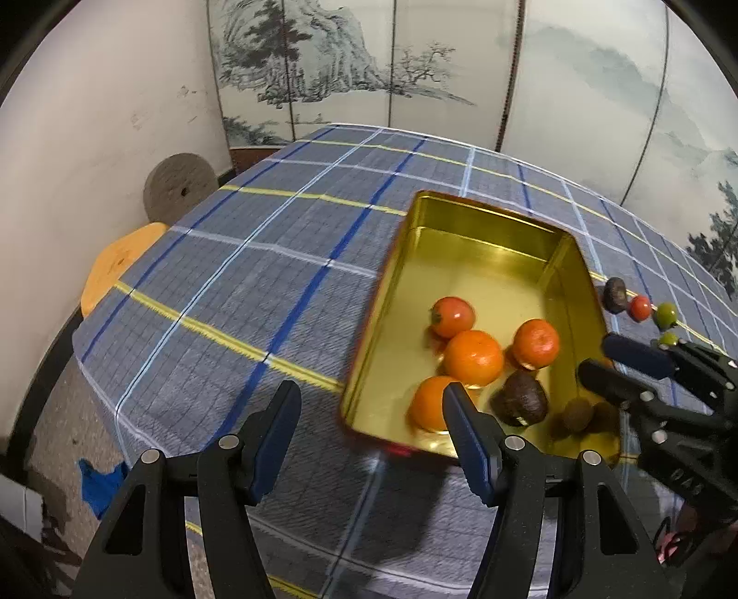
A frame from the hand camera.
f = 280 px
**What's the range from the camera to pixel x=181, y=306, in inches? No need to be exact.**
9 inches

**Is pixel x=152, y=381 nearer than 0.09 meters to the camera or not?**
No

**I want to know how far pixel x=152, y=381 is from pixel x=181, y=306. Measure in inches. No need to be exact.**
3 inches

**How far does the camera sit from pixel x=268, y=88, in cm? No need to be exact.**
99 centimeters

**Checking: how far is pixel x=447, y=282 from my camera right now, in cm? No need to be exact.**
25 centimeters

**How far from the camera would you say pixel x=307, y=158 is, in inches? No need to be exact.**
17 inches

